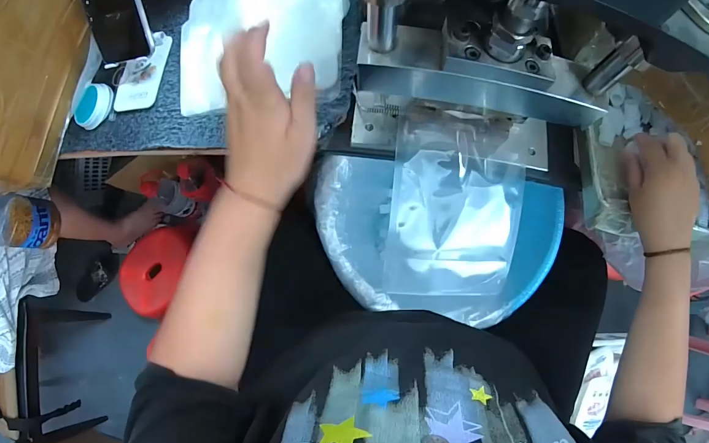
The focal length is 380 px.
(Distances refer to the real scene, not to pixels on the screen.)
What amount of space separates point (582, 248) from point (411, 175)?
394 mm

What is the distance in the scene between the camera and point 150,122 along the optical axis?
0.41 m

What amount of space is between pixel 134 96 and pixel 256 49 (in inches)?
9.33

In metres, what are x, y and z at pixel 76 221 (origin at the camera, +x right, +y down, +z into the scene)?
(-0.835, -0.027, 0.924)

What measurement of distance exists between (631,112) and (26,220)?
0.95m

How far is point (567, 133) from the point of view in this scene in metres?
0.41

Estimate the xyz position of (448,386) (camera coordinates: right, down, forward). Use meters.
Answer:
(0.094, 0.164, 0.346)

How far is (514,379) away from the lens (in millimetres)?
372

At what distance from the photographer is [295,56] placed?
0.40 meters

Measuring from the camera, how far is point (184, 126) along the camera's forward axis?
0.41 metres

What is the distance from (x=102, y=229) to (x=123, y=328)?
1.112 ft

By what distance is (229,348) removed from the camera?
1.120 ft

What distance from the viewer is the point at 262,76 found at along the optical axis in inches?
11.22

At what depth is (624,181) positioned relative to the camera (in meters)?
0.36

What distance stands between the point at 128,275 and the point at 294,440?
0.89 meters

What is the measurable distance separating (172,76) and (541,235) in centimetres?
56.7

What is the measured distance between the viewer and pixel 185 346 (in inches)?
12.45

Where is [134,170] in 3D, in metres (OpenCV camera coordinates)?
(-0.579, -0.150, 0.880)
